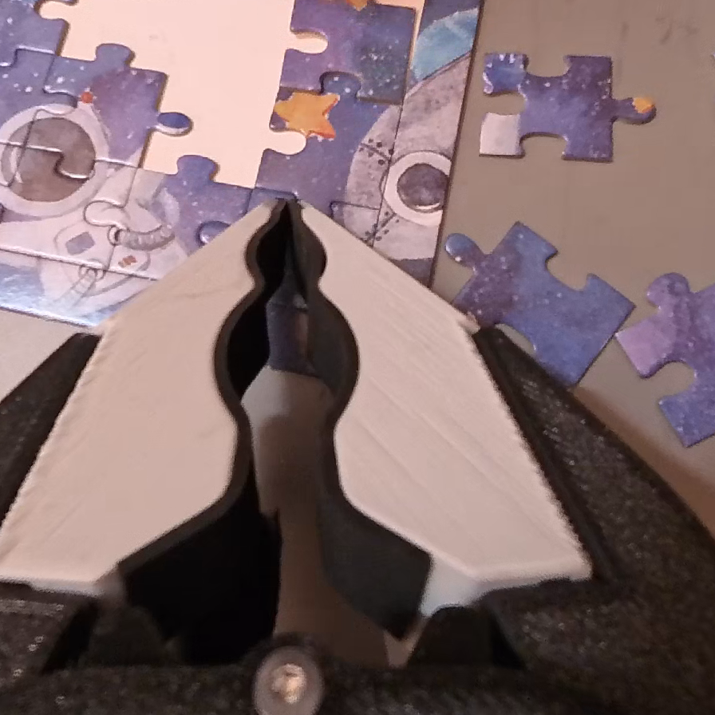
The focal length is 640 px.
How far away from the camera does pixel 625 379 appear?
5.87 inches

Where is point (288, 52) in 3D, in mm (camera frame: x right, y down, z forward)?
(-18, -80, 156)

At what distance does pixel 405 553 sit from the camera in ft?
0.235

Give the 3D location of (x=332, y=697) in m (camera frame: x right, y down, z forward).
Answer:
(-0.002, 0.026, 0.056)

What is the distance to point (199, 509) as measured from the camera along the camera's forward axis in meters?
0.071

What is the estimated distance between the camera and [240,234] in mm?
117

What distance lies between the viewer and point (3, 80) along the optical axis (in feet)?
0.512

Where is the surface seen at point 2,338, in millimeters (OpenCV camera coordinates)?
(-87, -5, 150)

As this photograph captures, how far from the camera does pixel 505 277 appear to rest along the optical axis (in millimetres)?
150

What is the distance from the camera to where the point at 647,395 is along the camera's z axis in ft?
0.487

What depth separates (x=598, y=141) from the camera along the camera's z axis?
0.500 feet

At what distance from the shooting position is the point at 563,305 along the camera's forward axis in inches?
5.89
